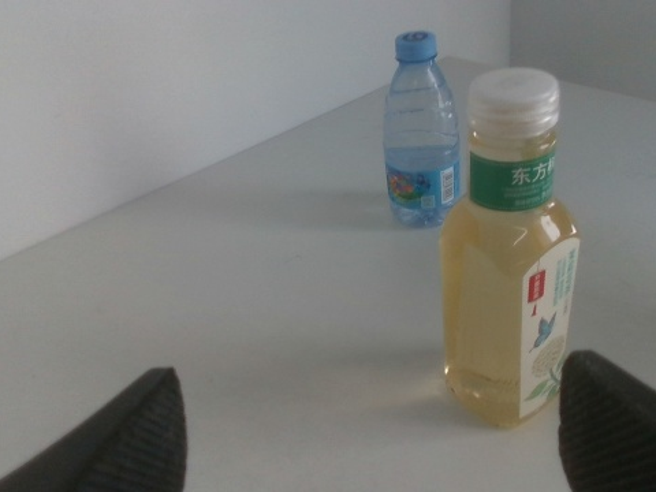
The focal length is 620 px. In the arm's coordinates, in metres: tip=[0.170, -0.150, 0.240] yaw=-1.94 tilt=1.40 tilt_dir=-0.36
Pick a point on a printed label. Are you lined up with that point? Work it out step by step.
Printed label: pixel (547, 282)
Where the gripper would land, going straight down: below the image
Gap right in the image: about 0.081 m
Gap up in the image: about 0.159 m
Image right, in the arm's axes = (cos(yaw), sin(yaw)) = (cos(-1.94), sin(-1.94)) = (-0.361, -0.933)
Image up, in the arm's axes = (-sin(yaw), cos(yaw)) = (0.933, -0.361)
Move = gap right * image right + gap up * image up = 0.081 * (-0.361, -0.933) + 0.159 * (0.933, -0.361) = (0.119, -0.133) m
New position = tip + move = (0.170, -0.150) + (0.119, -0.133) = (0.289, -0.283) m
Distance to move = sqrt(0.119^2 + (-0.133)^2) = 0.178 m
Lined up (within 0.02 m)? 0.178 >= 0.02, so no
